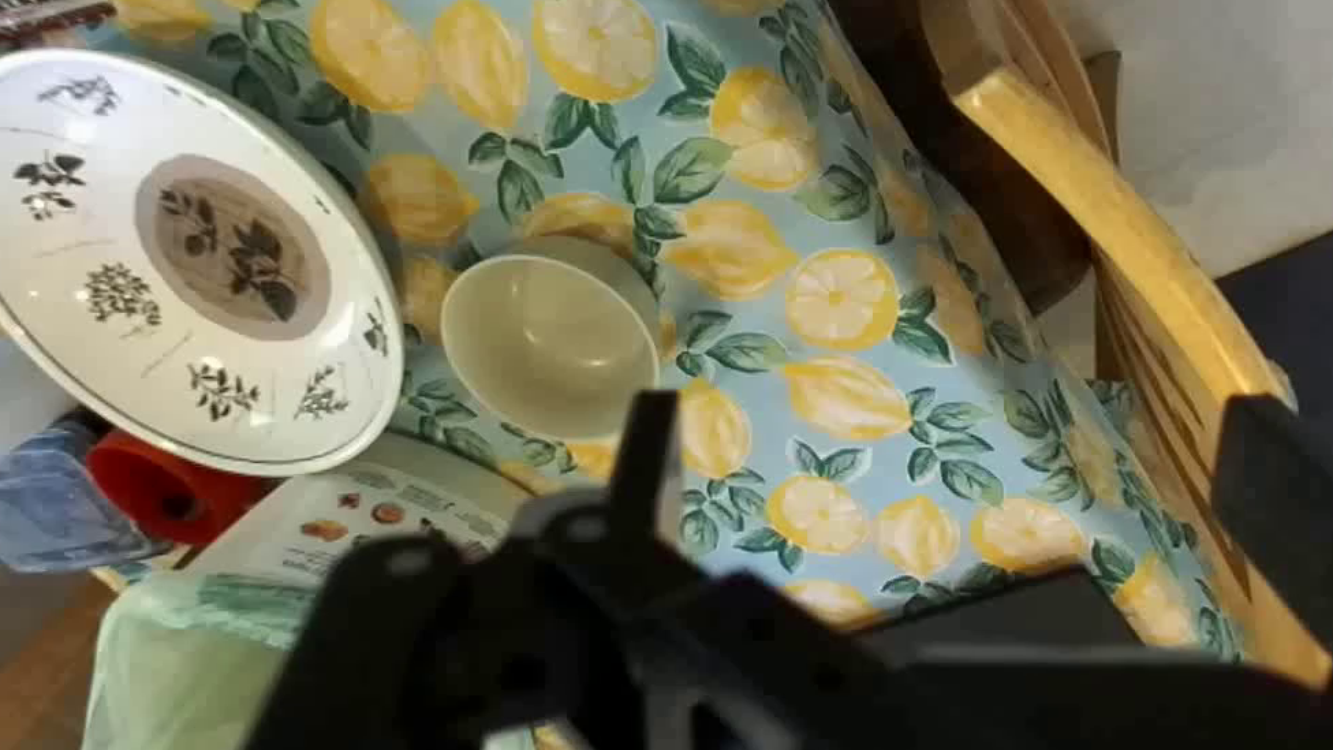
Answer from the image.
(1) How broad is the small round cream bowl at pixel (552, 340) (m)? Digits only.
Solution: 0.139
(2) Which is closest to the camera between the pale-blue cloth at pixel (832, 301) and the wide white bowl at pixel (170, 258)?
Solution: pale-blue cloth
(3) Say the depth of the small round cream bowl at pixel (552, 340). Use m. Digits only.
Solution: 0.706
